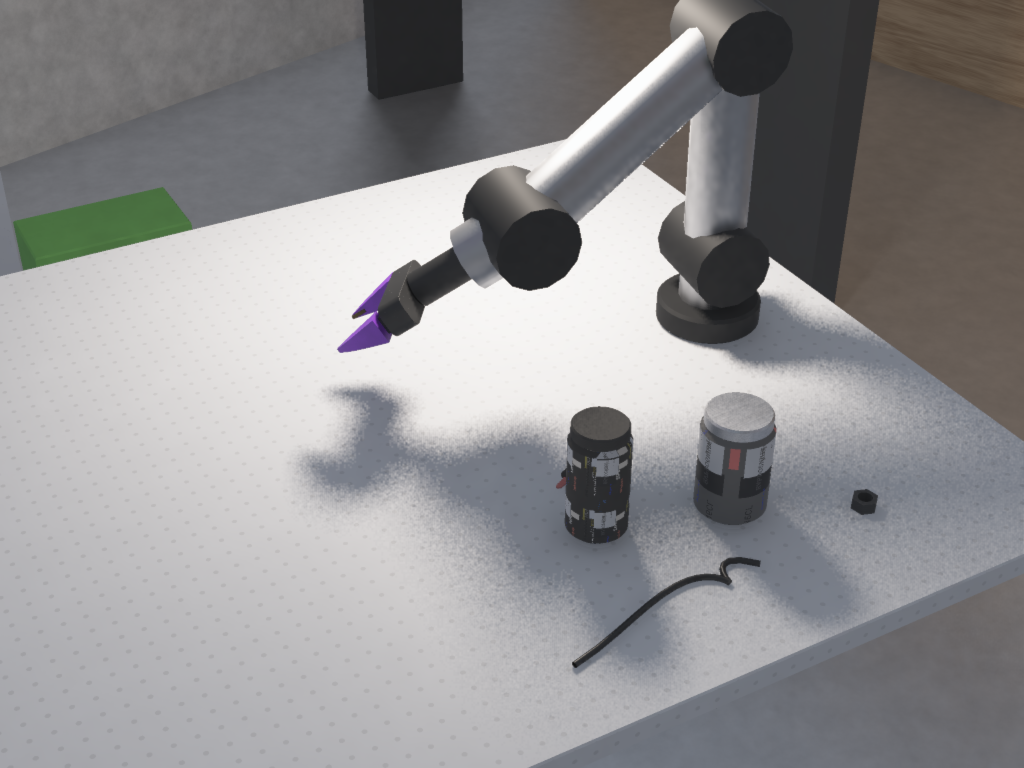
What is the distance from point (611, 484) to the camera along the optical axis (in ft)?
4.976

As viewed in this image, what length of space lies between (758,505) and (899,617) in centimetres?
18.5

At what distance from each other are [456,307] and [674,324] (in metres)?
0.285

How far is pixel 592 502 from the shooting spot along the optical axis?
5.016ft

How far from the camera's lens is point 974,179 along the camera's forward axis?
4.262 m

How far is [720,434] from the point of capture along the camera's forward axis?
1531mm

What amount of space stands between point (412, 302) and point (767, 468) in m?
0.434

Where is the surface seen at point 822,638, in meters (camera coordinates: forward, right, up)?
(1.454, 0.301, -0.247)

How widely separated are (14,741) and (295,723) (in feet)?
0.820

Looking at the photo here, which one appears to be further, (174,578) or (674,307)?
(674,307)

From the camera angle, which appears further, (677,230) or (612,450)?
(677,230)

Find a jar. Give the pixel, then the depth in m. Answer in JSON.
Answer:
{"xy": [598, 474], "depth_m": 1.507}

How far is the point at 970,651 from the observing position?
2725 millimetres

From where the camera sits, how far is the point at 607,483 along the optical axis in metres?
1.514

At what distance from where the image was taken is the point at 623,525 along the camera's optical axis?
1.563 meters

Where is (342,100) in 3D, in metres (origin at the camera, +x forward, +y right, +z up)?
(4.688, -0.529, 0.885)

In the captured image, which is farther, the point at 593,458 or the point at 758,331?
the point at 758,331

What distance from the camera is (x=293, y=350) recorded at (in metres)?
1.865
